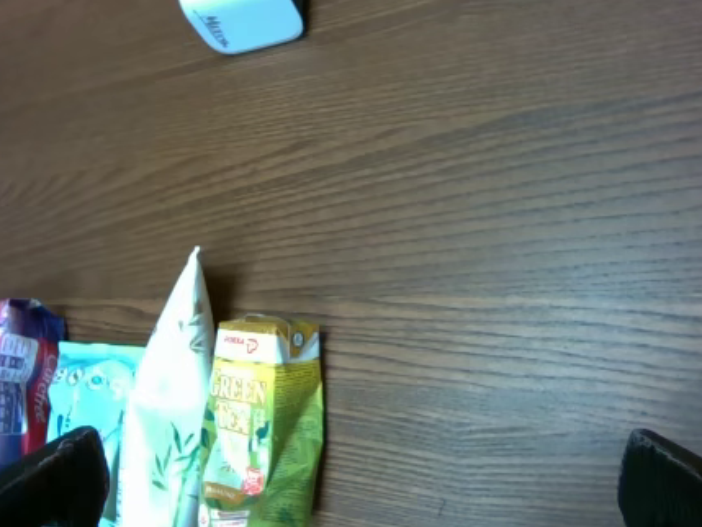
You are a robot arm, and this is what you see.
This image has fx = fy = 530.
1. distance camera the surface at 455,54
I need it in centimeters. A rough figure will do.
37
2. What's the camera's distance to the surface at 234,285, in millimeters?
390
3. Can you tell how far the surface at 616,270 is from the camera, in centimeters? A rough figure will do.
29
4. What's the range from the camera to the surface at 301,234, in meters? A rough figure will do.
0.38
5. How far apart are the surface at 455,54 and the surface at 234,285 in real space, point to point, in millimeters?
227
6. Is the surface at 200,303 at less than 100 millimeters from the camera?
No.
